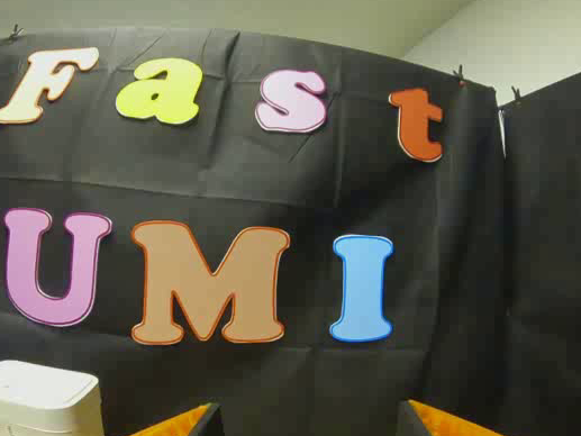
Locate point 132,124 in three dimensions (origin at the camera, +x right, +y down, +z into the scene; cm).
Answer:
(-39.0, -26.4, 78.6)

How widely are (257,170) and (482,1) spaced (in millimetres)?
1612

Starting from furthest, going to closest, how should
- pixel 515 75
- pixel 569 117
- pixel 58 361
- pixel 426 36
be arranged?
pixel 426 36 > pixel 515 75 > pixel 569 117 > pixel 58 361

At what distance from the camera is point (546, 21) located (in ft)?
2.958

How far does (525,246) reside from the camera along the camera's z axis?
79.5 cm

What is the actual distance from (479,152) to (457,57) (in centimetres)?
101.5

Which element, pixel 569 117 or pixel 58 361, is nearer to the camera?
pixel 58 361

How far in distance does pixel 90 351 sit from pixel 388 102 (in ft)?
3.280

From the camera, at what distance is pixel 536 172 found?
799mm

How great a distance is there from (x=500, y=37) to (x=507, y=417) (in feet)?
5.365

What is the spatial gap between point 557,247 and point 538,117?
1.435ft

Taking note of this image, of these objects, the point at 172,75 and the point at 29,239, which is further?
the point at 172,75

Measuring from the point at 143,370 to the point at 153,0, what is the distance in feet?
7.016

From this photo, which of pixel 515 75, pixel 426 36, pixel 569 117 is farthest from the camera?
pixel 426 36

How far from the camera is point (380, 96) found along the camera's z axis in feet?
2.910

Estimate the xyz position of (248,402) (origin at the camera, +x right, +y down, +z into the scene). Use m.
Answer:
(-0.100, 0.462, 0.687)

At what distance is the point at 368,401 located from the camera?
72.2cm

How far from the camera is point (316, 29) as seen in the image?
1953 millimetres

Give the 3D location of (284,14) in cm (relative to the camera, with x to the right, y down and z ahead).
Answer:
(-5.8, -140.2, 182.2)

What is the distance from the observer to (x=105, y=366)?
0.631 meters

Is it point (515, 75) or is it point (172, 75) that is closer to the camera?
point (172, 75)

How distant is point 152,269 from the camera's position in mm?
699

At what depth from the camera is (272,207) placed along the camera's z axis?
30.90 inches
